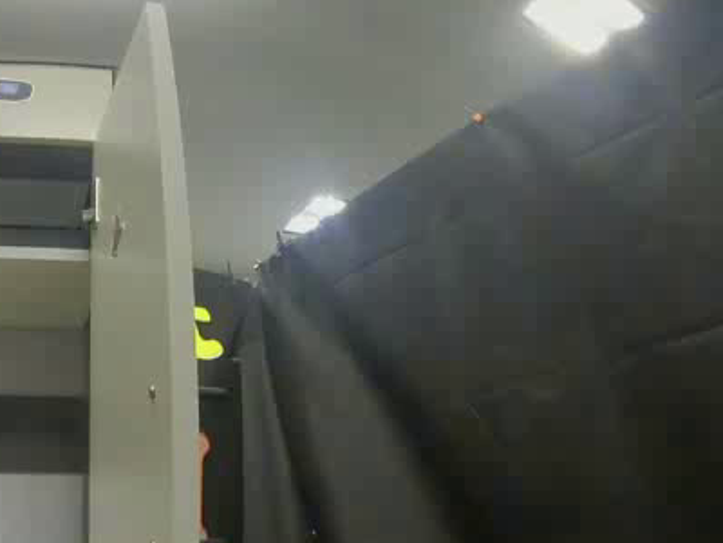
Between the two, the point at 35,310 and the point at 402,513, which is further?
the point at 402,513

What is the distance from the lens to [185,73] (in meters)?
1.566

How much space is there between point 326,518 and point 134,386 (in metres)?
1.025

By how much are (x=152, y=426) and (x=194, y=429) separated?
4.6 cm

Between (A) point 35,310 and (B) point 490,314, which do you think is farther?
(B) point 490,314

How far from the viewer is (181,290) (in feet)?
1.075

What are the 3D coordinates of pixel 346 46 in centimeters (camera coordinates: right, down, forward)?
(3.7, -76.4, 165.0)

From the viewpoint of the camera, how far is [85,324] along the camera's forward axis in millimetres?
792

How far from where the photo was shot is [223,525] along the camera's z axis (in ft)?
3.830

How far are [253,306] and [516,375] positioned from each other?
0.909 meters

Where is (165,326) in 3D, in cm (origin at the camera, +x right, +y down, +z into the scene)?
(-11.4, 3.6, 32.0)

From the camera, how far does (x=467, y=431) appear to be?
109.2 cm

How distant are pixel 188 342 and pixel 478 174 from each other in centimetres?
103.0

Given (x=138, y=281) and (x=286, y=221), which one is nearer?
(x=138, y=281)

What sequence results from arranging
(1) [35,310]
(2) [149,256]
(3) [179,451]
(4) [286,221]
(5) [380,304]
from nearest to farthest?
(3) [179,451], (2) [149,256], (1) [35,310], (5) [380,304], (4) [286,221]

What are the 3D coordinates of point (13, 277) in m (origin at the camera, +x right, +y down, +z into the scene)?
(-0.396, -0.005, 0.585)

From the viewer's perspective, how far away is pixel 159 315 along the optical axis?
33.2 cm

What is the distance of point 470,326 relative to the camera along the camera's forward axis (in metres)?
1.146

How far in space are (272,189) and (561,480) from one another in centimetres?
142.5

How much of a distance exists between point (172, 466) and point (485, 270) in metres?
0.956

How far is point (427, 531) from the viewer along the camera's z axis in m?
1.079

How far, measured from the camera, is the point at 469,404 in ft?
3.617

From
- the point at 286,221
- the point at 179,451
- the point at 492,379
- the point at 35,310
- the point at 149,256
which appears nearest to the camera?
the point at 179,451
